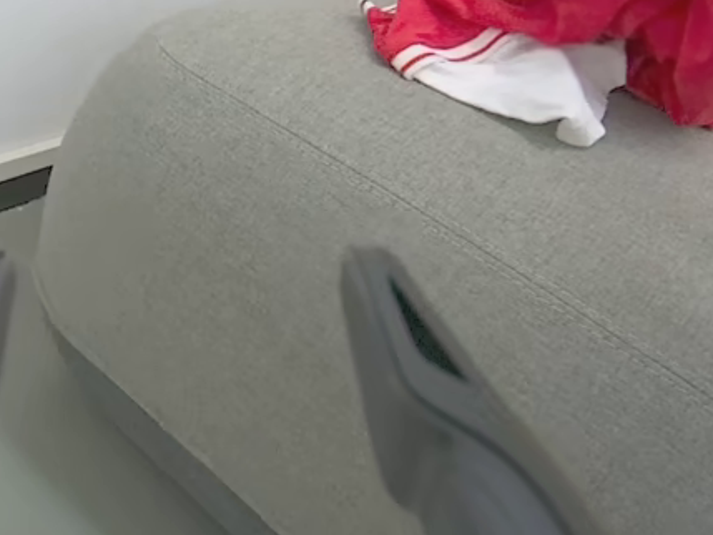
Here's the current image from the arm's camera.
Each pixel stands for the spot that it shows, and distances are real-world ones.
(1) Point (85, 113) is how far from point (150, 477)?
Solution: 29.4 cm.
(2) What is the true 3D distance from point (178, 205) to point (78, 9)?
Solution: 38.0 cm.
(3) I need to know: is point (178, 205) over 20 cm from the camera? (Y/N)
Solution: Y.
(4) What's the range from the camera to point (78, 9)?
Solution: 73.4 cm.
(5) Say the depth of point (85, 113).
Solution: 50.5 cm.
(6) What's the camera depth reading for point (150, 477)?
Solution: 62.8 cm.
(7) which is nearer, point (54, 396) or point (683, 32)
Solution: Point (683, 32).
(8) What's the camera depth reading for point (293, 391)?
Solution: 46.1 cm.
